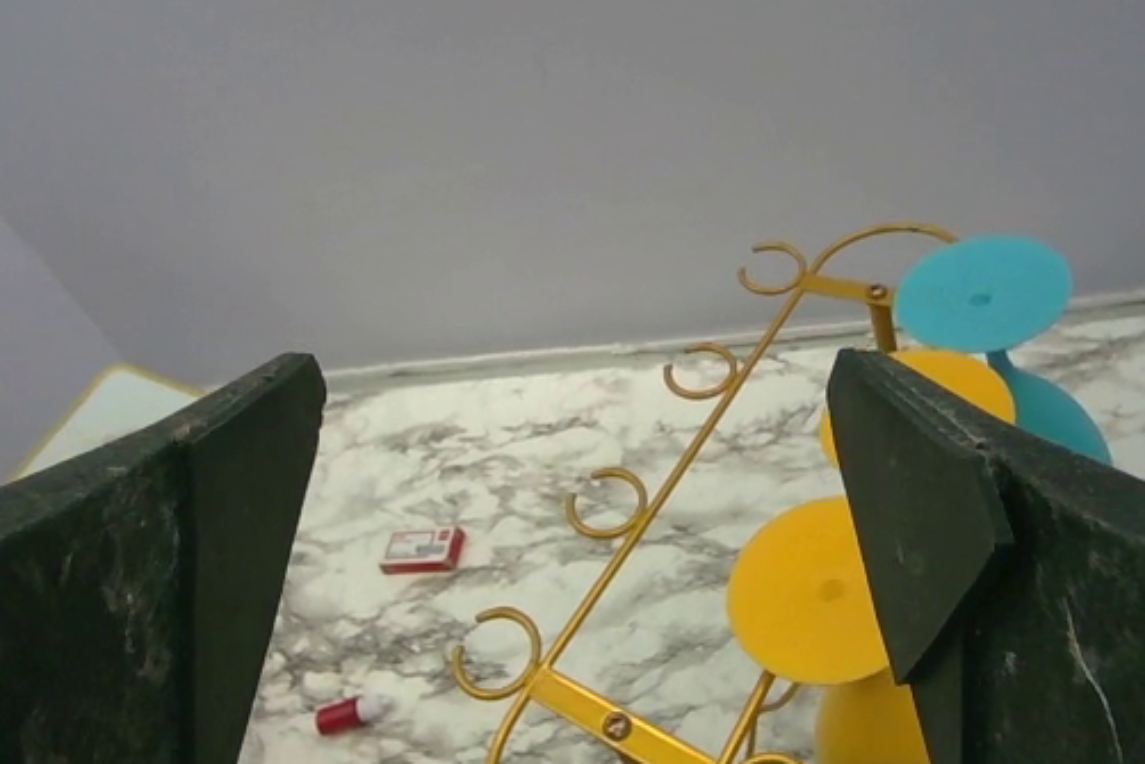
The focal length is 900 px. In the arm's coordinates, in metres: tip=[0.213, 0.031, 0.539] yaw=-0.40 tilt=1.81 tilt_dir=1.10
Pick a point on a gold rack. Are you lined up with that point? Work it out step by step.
Gold rack: pixel (660, 758)
Where the gripper would land if lowered vertically: below the image
Gap right in the image ~ -0.033 m
Gap up in the image ~ 0.029 m
Image right, in the arm's axes = (cos(yaw), sin(yaw)) = (cos(-0.40), sin(-0.40)) = (0.921, -0.389)
Image up, in the arm's axes = (-sin(yaw), cos(yaw)) = (0.389, 0.921)
Move = gap right * image right + gap up * image up = -0.033 * (0.921, -0.389) + 0.029 * (0.389, 0.921) = (-0.019, 0.040) m
Goal = tip + move = (0.213, 0.031) + (-0.019, 0.040) = (0.194, 0.071) m
Distance to move = sqrt((-0.019)**2 + 0.040**2) = 0.044 m
Lined up (within 0.02 m)? 0.044 >= 0.02, so no
